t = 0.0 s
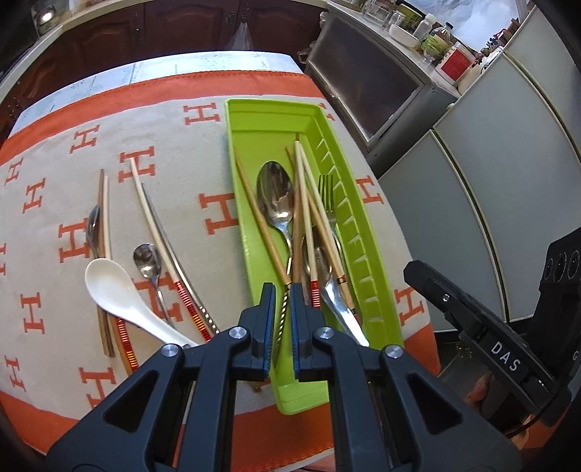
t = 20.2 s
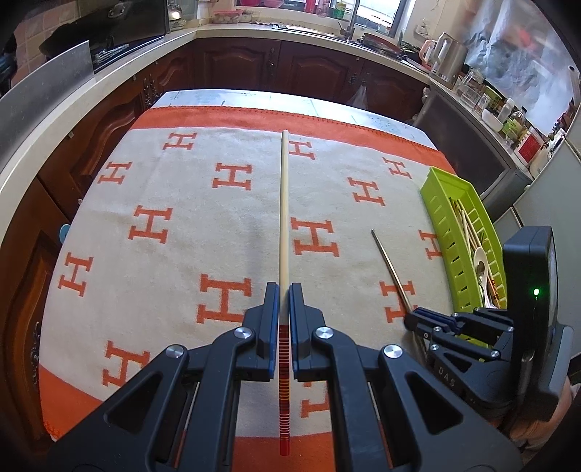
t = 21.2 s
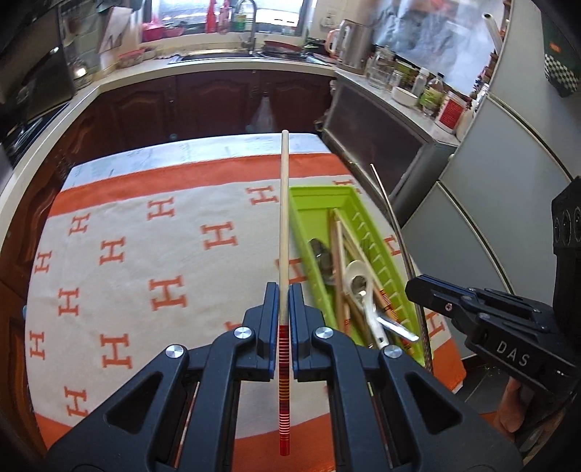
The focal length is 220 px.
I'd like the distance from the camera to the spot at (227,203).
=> approximately 35.1 cm
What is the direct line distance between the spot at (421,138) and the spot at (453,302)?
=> approximately 63.1 cm
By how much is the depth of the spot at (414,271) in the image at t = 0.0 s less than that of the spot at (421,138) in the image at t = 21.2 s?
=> 43.6 cm
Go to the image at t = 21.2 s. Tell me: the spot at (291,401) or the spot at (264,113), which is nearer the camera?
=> the spot at (291,401)
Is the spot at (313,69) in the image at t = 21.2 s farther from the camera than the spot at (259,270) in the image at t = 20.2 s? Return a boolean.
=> true
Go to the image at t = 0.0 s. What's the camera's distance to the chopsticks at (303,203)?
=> approximately 21.1 cm
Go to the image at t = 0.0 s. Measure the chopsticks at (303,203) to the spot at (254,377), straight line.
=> approximately 16.5 cm
